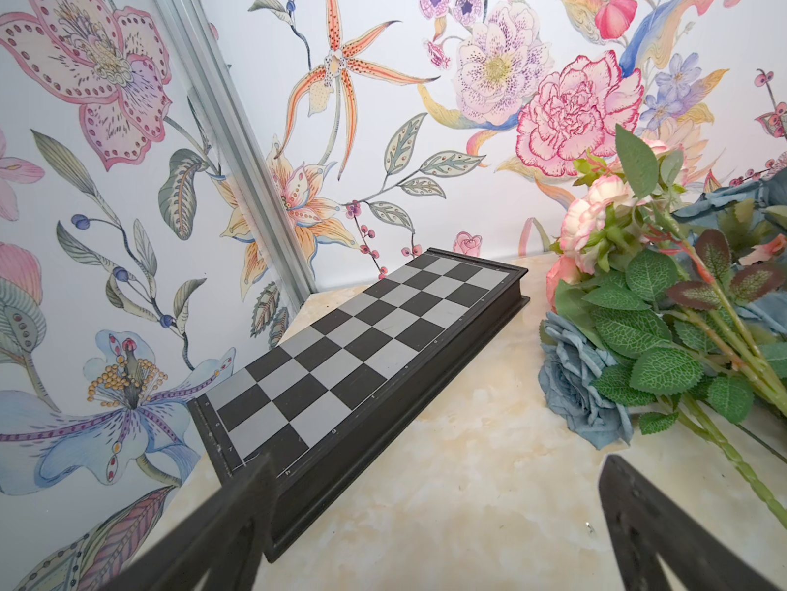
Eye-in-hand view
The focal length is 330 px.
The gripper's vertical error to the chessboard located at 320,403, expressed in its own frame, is 0.105 m down.
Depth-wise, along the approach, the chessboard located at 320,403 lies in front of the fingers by 0.132 m.
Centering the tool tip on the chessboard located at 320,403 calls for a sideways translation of 0.093 m to the left.
